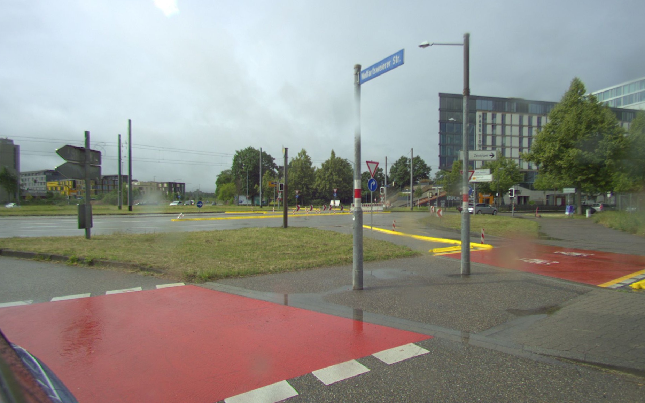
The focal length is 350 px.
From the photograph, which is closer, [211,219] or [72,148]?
[72,148]

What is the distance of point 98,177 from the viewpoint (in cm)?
1161

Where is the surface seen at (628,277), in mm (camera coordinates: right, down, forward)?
(5607, 1361, 6403)

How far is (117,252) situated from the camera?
833 centimetres

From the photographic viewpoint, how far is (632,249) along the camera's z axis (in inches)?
428

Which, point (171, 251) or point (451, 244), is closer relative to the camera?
point (171, 251)

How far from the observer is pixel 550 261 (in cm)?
814

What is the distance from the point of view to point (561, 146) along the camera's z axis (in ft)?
120

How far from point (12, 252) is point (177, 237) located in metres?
4.32

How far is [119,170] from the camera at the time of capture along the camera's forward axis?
134 feet

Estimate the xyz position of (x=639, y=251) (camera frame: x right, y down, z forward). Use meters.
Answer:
(9.51, 1.45, 10.49)

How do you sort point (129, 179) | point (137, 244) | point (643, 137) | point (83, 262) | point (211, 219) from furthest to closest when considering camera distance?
point (643, 137)
point (129, 179)
point (211, 219)
point (137, 244)
point (83, 262)

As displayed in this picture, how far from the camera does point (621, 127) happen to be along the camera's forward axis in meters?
34.5

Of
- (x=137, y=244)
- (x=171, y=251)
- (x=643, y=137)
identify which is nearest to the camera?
(x=171, y=251)

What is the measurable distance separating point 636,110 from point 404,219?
45.1 meters

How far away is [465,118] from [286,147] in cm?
1030

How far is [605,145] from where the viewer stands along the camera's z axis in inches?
1345

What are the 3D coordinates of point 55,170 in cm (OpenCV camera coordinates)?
(-770, -86, 996)

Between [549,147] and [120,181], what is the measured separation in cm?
4810

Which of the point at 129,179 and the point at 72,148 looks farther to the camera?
the point at 129,179

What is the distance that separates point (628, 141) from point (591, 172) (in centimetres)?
414

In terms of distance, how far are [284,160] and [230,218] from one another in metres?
9.92

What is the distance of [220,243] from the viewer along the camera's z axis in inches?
420
